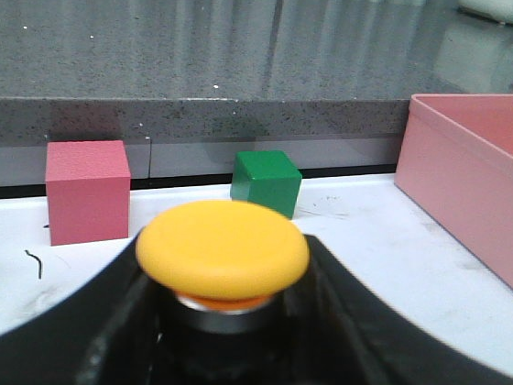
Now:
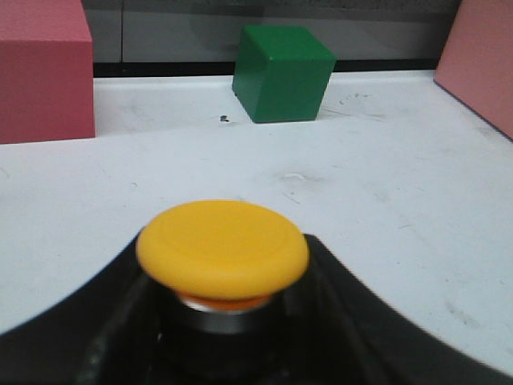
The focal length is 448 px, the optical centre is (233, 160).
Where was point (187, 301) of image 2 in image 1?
moved
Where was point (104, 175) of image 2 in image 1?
hidden
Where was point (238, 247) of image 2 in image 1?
moved
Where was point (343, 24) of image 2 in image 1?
[315, 144]
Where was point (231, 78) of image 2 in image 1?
[229, 186]
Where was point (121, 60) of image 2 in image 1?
[148, 176]
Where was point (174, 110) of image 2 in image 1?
hidden
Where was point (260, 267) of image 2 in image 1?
moved
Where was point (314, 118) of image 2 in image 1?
[291, 218]
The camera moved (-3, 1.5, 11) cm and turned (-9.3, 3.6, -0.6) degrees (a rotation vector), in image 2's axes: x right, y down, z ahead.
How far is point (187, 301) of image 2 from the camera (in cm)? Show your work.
Match in image 1: it moved, so can't triangulate
Depth ≈ 8.9 cm
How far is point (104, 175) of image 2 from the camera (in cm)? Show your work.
Match in image 1: hidden, so can't triangulate
Depth ≈ 23.7 cm
